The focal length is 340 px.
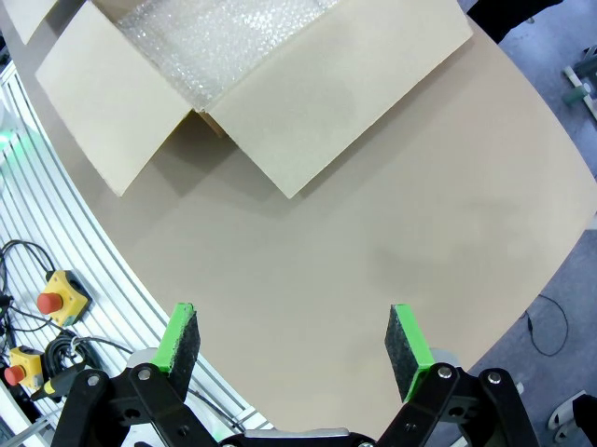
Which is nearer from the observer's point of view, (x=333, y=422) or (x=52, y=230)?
(x=333, y=422)

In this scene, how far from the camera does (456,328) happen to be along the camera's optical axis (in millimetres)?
385

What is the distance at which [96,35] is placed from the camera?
11.85 inches

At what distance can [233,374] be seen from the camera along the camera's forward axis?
1.288ft

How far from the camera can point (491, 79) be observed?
386mm

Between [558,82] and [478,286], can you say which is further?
[558,82]

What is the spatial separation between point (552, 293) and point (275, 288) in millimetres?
1442

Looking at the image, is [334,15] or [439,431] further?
[439,431]

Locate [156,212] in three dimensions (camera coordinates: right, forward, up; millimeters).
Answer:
(-179, 396, 22)

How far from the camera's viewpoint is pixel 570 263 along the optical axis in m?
1.198

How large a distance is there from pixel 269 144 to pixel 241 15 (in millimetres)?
212

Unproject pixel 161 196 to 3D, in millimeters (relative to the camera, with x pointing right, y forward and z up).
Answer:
(-171, 396, 42)

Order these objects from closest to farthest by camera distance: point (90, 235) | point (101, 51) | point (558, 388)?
1. point (101, 51)
2. point (90, 235)
3. point (558, 388)

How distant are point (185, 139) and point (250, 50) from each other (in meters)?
0.142

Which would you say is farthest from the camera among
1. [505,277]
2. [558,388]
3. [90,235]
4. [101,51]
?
[558,388]

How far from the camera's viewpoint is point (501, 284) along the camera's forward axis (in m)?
0.384

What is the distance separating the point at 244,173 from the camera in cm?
39.3

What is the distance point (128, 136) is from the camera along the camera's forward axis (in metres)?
0.304

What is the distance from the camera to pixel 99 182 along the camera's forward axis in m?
0.399

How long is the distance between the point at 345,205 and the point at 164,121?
0.721ft

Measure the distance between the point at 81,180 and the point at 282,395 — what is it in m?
0.398

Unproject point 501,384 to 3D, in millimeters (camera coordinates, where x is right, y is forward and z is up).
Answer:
(64, 86, -49)

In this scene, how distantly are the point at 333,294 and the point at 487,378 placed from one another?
0.303 meters
